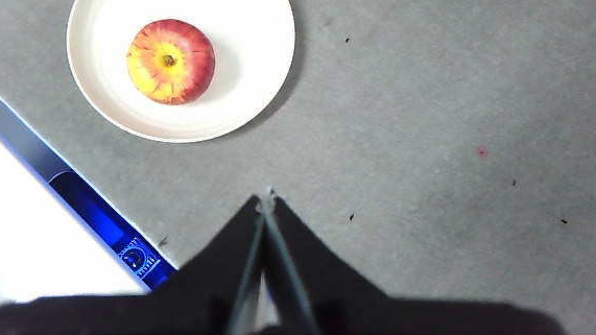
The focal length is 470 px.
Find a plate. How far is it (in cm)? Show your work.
Pixel: (241, 23)
Edge pixels: (67, 37), (294, 37)
Size in pixels = 294 - 67 = 227 px
Real size: about 20.0 cm
Depth = focal length * real size / size in pixels = 470 * 20.0 / 227 = 41.4 cm
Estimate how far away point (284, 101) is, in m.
0.43
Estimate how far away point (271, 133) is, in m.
0.42
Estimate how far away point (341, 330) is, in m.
0.06
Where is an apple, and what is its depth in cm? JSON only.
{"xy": [170, 61], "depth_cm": 37.4}
